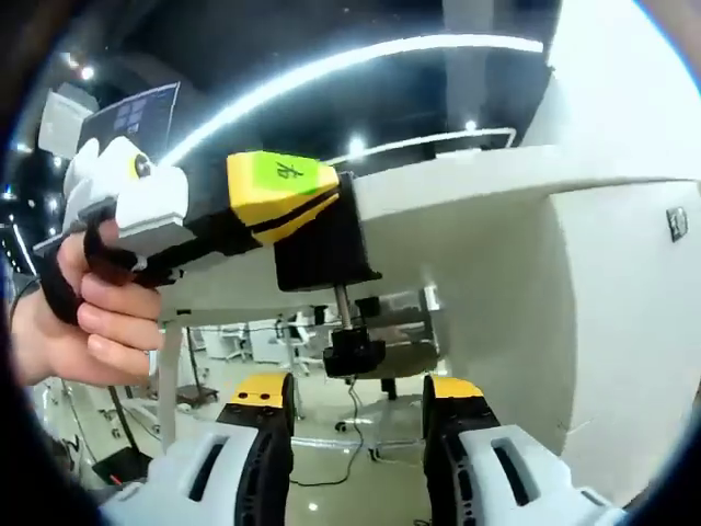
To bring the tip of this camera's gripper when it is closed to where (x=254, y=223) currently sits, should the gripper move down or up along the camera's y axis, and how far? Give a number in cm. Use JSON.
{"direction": "up", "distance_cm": 7.2}

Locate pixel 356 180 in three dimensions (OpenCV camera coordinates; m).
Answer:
(-0.003, -0.043, 0.113)

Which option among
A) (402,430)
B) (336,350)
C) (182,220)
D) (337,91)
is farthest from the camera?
(337,91)

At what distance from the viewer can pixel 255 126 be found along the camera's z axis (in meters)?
2.31

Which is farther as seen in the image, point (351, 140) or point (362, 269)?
point (351, 140)

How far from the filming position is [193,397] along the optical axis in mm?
1250

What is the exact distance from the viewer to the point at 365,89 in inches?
82.78

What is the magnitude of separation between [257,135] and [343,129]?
1.14 metres

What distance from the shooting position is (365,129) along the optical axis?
2.78 meters

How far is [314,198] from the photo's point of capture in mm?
96

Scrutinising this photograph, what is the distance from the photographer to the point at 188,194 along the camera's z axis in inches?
2.60

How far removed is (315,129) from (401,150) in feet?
4.23

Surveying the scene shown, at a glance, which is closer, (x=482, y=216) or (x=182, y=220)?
(x=182, y=220)

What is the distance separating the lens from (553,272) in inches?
4.09

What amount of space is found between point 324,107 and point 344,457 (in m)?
3.16

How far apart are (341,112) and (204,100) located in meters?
1.69

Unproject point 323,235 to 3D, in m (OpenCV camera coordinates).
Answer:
(-0.018, -0.014, 0.109)

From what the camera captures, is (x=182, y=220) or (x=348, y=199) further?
(x=348, y=199)

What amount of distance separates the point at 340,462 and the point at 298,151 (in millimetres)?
3432

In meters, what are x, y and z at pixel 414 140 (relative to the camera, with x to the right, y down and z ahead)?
(0.746, -1.747, 2.886)

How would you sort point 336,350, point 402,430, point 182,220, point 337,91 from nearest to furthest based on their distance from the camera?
point 182,220 → point 336,350 → point 402,430 → point 337,91

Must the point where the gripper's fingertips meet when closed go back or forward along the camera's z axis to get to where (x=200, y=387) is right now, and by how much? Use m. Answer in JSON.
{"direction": "forward", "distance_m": 1.363}

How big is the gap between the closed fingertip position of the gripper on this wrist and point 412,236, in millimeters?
78

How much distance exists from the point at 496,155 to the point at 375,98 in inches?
114.22

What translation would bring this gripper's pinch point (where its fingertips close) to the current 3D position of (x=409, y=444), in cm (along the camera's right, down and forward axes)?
(19.9, 74.6, 65.7)

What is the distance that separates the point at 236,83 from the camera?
1.61 meters

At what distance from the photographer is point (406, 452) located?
0.74m
